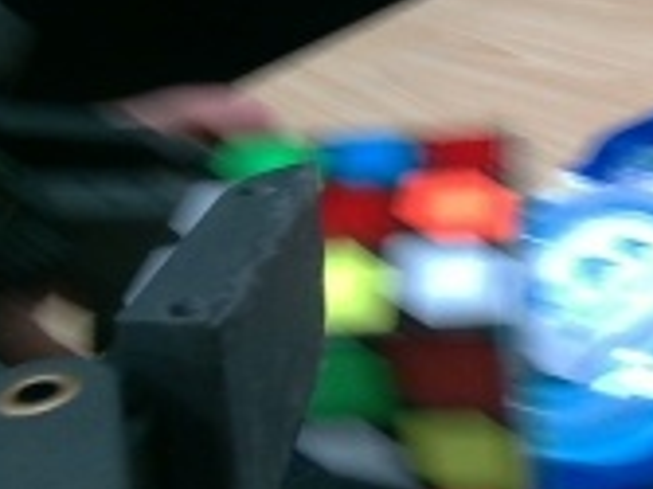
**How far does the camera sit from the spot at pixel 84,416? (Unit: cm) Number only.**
7.1

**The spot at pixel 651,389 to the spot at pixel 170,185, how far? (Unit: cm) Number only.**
14.0

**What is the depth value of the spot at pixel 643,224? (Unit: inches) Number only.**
10.5

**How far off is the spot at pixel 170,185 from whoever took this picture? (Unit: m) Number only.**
0.197

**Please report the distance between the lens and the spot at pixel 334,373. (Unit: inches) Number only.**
5.6

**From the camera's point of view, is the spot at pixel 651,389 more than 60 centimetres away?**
No

